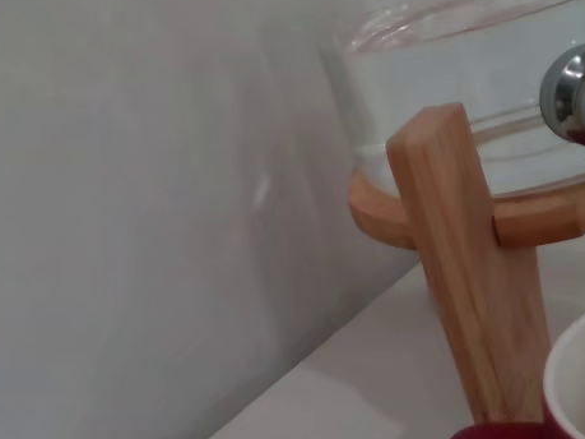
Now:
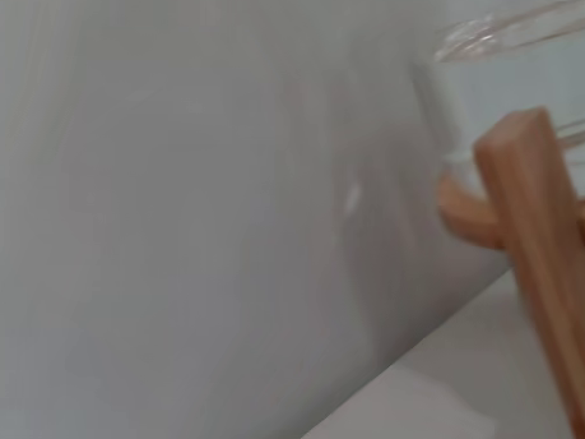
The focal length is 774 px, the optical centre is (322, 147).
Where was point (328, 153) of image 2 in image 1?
[236, 143]
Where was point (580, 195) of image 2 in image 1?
[493, 194]
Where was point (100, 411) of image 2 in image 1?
out of view
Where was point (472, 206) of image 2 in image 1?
[384, 203]
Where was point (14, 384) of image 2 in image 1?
out of view
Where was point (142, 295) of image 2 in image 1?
[26, 295]
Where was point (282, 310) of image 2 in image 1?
[183, 309]
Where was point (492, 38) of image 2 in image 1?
[408, 29]
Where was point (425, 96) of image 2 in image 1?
[337, 86]
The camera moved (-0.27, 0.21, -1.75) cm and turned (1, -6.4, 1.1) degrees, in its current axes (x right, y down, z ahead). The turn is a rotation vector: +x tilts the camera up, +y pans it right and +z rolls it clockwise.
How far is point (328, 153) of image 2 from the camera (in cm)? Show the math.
Same point in image 1: (236, 143)
Lens distortion: small
With the camera's turn undone = (236, 143) rotated by (-1, 6.4, -1.1) degrees = (323, 157)
Parallax in x = 323 - 328 = -5 px, too small to triangulate
Depth by eye ≈ 40.6 cm
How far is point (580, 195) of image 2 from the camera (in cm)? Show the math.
Same point in image 1: (493, 194)
Lens distortion: small
With the camera's turn undone = (493, 194) rotated by (-1, 6.4, -1.1) degrees = (588, 205)
Parallax in y = 205 - 195 = 10 px
Pixels from centre = 205 - 147 = 58 px
Depth = (focal length · move down - pixels from centre · move ahead) / parallax = (774 · 0.21 - 58 · (-1.75)) / 10 = (162.54 - (-101.5)) / 10 = 264.04 / 10 = 26.4 cm
